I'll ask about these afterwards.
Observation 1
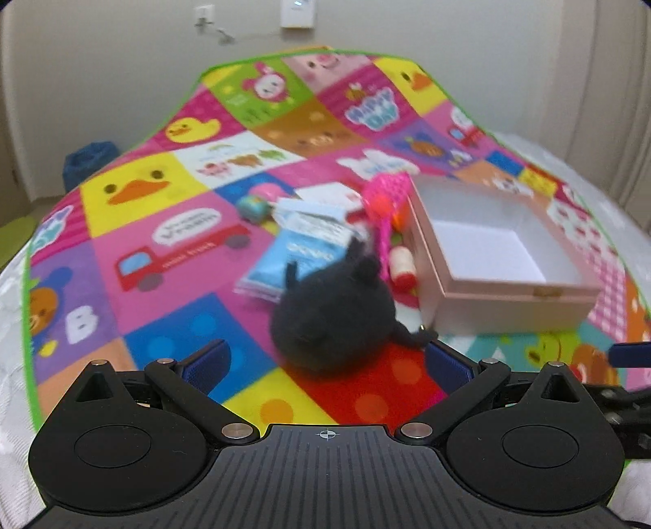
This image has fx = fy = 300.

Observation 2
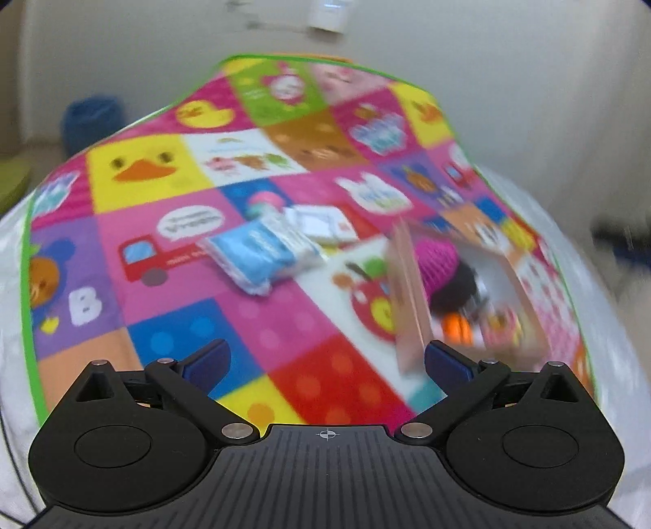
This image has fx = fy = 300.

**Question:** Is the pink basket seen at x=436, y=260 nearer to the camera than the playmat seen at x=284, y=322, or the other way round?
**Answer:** the playmat

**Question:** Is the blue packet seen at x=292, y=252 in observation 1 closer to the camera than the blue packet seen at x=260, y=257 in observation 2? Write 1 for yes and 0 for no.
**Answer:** 1

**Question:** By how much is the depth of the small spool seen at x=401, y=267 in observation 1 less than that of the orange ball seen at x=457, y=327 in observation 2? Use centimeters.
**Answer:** 7.0 centimetres

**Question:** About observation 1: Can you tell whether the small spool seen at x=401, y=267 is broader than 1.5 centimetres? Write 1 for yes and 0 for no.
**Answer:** 1

